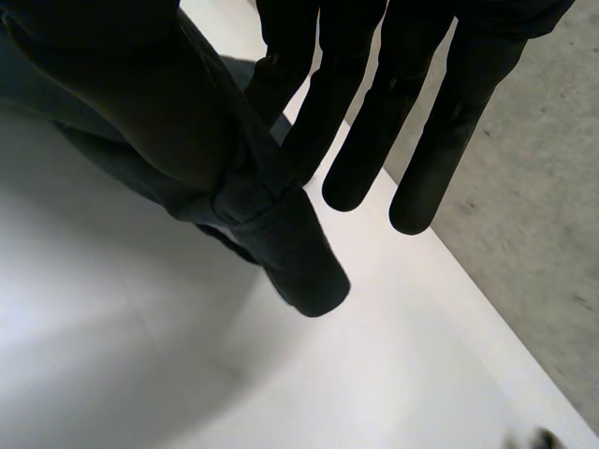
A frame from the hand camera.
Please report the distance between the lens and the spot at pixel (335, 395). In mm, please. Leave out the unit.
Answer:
284
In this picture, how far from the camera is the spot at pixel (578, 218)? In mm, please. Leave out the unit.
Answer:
530
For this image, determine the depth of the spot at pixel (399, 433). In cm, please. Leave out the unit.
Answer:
30.1
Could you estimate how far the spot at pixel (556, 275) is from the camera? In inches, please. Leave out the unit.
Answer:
22.0
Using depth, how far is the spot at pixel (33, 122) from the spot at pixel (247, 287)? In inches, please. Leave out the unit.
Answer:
7.7
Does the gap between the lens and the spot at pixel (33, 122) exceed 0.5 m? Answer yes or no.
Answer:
no
